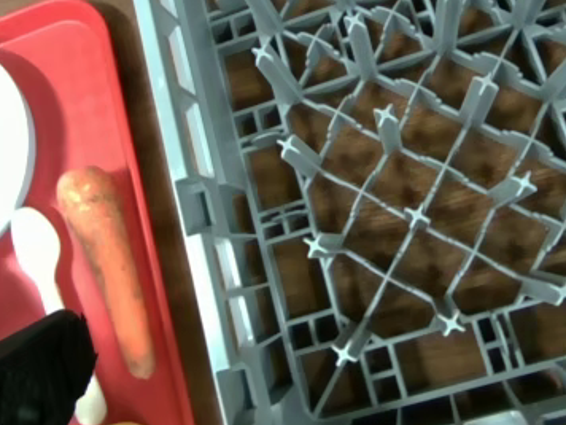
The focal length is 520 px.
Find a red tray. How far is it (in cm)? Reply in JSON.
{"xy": [50, 40], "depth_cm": 40.6}
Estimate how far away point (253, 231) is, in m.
0.344
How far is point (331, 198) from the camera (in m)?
0.341
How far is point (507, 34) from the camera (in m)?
0.338
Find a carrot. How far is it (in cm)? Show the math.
Location: (88, 194)
Endpoints: (76, 171), (153, 351)
Size in pixels = sqrt((153 - 76)^2 + (351 - 171)^2) = 196 px
True size ≈ 13.0 cm
Depth = focal length * true size / size in pixels = 520 * 13.0 / 196 = 34.5 cm
